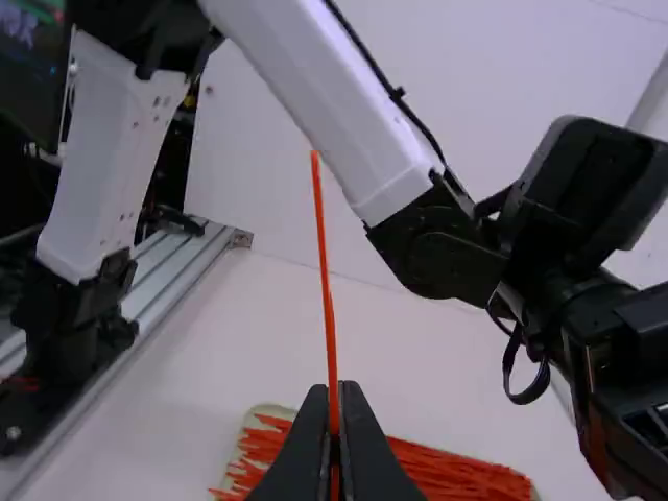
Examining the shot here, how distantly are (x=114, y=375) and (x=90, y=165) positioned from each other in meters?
0.28

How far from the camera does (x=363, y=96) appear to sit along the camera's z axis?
9.20 inches

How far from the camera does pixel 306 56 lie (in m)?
0.23

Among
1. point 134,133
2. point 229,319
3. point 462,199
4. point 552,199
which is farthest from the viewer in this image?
point 229,319

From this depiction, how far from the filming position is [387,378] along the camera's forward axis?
2.068 feet

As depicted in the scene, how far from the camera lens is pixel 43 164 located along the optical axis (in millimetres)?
846

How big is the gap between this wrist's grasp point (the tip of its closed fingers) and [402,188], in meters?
0.17

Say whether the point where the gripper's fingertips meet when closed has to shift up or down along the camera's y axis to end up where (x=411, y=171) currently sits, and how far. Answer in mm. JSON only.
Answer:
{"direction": "up", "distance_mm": 83}

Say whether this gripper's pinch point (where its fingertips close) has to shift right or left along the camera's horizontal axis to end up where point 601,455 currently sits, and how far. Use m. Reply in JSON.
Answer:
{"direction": "right", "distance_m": 0.121}

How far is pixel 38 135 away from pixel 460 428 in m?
0.86

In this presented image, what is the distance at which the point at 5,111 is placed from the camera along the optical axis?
727 millimetres

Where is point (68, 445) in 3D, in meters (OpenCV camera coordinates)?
(-0.266, 0.189, 0.403)

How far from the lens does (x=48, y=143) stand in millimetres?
722

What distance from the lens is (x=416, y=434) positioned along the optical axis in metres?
0.54

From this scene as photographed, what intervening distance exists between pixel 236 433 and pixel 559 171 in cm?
42.3

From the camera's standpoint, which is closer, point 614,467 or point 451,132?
point 614,467

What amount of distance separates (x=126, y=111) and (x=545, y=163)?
272 mm

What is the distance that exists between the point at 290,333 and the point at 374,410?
0.601 feet

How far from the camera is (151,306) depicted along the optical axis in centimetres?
57.1

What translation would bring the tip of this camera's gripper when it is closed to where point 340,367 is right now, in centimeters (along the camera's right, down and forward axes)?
(0.7, 13.6, 52.5)

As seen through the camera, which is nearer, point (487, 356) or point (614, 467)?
point (614, 467)

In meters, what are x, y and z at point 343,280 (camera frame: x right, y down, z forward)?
(0.018, 0.053, 0.875)

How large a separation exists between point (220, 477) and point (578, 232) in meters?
0.40

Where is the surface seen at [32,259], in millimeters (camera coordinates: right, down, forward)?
(-260, 3, 348)

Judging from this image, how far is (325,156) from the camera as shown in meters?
0.25

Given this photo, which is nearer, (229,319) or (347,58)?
(347,58)

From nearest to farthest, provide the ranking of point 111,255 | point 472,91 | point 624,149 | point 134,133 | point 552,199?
1. point 624,149
2. point 552,199
3. point 134,133
4. point 111,255
5. point 472,91
